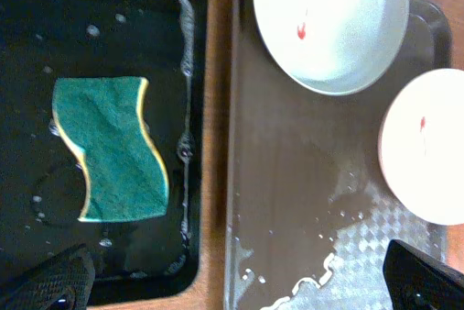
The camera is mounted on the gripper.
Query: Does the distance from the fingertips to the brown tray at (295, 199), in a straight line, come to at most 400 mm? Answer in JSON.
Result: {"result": true}
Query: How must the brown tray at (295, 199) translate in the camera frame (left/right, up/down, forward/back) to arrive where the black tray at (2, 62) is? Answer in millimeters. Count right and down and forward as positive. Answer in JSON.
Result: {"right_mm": -246, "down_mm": -120, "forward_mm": -86}
